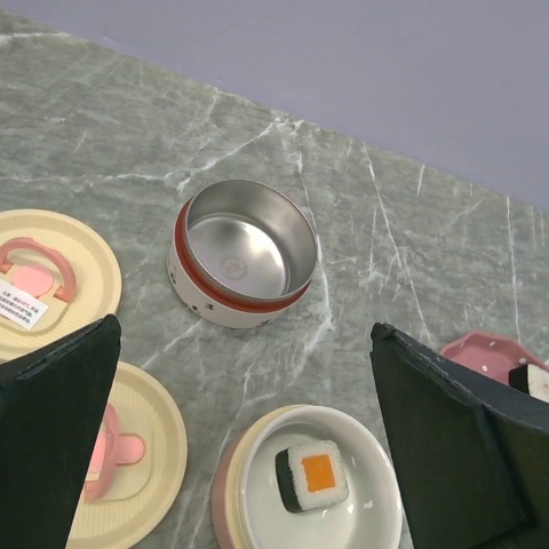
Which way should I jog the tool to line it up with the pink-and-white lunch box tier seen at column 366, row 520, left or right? I'd say right.
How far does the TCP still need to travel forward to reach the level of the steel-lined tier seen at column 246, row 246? 19.1 centimeters or so.
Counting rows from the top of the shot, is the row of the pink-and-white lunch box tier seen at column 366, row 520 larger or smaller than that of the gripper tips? The row number is larger for the pink-and-white lunch box tier seen at column 366, row 520.
